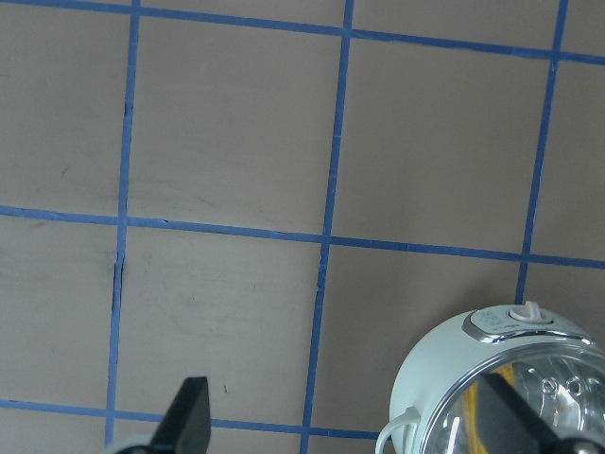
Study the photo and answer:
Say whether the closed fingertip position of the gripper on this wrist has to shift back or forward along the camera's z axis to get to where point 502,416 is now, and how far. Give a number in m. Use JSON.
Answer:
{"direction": "back", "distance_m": 0.035}

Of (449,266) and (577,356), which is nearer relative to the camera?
(577,356)

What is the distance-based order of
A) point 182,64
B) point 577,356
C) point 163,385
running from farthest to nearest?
point 163,385 → point 182,64 → point 577,356

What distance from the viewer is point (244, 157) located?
510 millimetres

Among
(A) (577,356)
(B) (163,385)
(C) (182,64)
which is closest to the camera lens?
(A) (577,356)

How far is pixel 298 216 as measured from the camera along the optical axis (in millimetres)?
517

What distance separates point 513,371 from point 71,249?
0.52m

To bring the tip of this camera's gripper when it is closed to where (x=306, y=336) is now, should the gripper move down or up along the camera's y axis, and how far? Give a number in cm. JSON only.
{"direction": "down", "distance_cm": 7.5}

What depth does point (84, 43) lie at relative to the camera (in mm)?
494

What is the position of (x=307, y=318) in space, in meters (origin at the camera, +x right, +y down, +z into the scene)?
(0.001, 0.111, 0.528)

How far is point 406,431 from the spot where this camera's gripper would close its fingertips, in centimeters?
32.5

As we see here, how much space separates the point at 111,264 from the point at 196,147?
0.565ft

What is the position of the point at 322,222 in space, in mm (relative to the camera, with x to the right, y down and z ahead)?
(19, -4, 518)

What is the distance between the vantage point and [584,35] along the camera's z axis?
1.647 feet

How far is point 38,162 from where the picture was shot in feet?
1.66

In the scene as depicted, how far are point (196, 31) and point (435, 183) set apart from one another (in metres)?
0.33

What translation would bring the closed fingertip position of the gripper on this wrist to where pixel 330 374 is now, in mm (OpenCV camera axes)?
(17, 122, 375)

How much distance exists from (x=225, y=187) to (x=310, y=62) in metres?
0.17

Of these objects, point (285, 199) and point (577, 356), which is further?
point (285, 199)

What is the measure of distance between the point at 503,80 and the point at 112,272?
510 mm

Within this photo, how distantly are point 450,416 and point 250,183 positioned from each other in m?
0.34

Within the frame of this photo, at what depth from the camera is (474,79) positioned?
0.51 metres

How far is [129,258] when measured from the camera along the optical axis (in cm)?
51.9

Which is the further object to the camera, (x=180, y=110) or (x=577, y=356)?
(x=180, y=110)

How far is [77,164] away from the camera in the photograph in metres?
0.51

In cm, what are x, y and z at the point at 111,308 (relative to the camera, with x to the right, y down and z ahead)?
(-23.4, 9.9, 52.4)

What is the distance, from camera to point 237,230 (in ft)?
1.70
